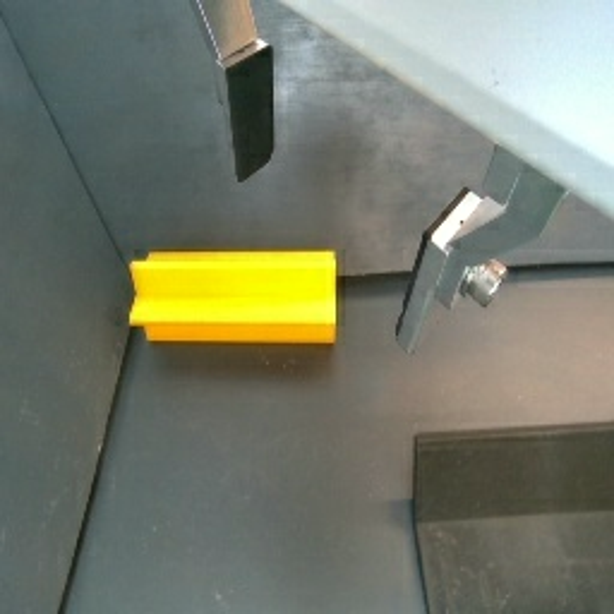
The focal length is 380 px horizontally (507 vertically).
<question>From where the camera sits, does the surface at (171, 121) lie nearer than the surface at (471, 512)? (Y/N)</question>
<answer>N.</answer>
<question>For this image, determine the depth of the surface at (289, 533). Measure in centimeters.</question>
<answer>22.9 cm.</answer>
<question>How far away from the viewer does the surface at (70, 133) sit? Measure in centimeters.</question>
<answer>30.7 cm.</answer>
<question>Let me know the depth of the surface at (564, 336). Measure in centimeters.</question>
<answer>28.8 cm.</answer>
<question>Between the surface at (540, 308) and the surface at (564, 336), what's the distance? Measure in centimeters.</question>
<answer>2.4 cm.</answer>
